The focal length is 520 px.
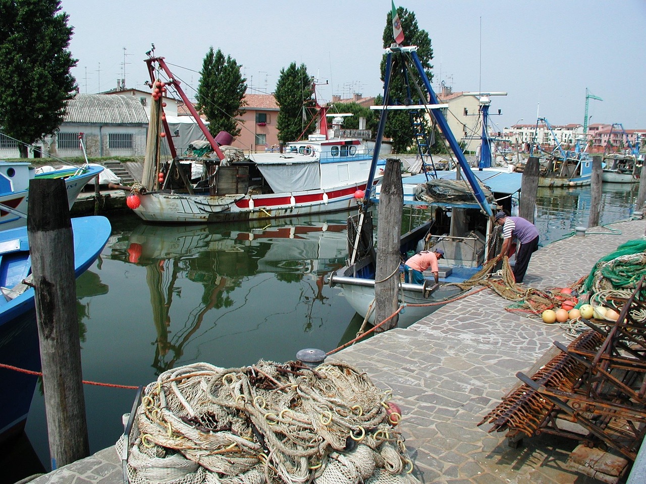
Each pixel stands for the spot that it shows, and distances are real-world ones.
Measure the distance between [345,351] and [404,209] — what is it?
66.6 ft

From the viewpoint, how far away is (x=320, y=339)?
941 cm

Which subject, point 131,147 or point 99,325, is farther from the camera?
point 131,147

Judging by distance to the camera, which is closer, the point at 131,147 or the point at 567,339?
the point at 567,339

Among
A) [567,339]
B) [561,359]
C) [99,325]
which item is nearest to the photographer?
[561,359]

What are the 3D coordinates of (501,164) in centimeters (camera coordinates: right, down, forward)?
(1312, -568, 3794)

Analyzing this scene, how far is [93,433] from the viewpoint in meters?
6.40

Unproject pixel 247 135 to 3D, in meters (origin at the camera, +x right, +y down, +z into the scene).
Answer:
(-6.17, -8.72, 42.28)

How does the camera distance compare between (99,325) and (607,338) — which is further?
(99,325)

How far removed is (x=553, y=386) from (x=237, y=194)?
18324mm

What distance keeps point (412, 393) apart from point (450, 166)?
3159 centimetres

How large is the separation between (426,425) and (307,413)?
1.61 metres

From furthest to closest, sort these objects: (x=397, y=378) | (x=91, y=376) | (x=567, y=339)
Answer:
1. (x=91, y=376)
2. (x=567, y=339)
3. (x=397, y=378)

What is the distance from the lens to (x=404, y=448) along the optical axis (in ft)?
12.0

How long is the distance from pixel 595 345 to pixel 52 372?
4837mm

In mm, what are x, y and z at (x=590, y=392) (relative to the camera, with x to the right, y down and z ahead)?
(1971, 1113, 3809)

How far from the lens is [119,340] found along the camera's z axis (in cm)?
931

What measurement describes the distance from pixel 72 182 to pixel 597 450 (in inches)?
646

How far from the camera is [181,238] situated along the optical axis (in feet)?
61.6

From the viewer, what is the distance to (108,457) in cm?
417

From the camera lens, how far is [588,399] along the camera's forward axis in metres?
3.59

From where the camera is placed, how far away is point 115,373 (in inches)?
316

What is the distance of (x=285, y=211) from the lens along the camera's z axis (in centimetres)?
2253
